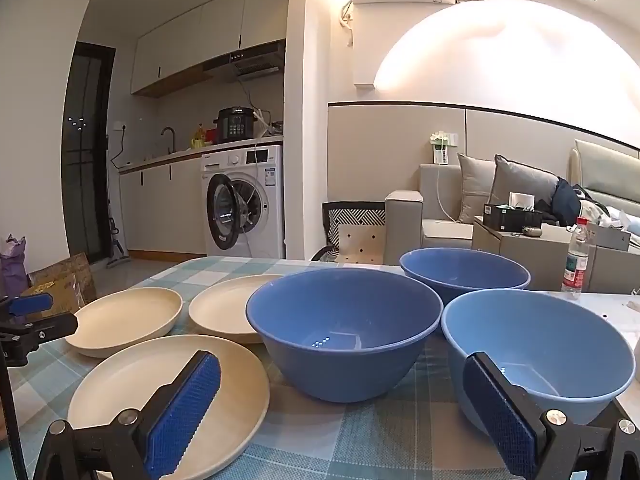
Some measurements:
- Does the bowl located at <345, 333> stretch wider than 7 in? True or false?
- false
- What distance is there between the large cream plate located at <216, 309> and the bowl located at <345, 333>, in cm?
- Somewhere around 21.5 cm.
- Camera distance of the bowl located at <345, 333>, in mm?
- The bowl located at <345, 333> sits about 309 mm away.
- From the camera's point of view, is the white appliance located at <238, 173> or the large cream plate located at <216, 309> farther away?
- The white appliance sits farther back.
